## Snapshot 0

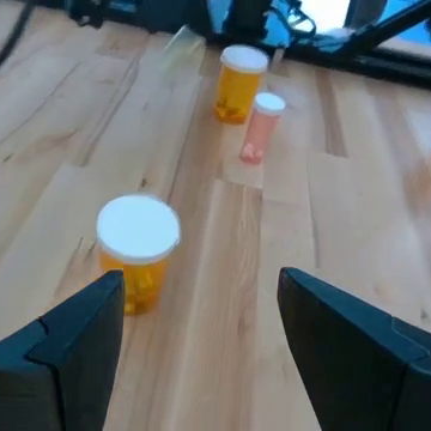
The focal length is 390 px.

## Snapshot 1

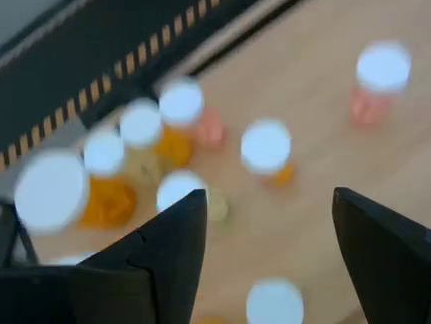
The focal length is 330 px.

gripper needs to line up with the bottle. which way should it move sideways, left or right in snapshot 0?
left
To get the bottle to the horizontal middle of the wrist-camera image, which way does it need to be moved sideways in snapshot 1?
left
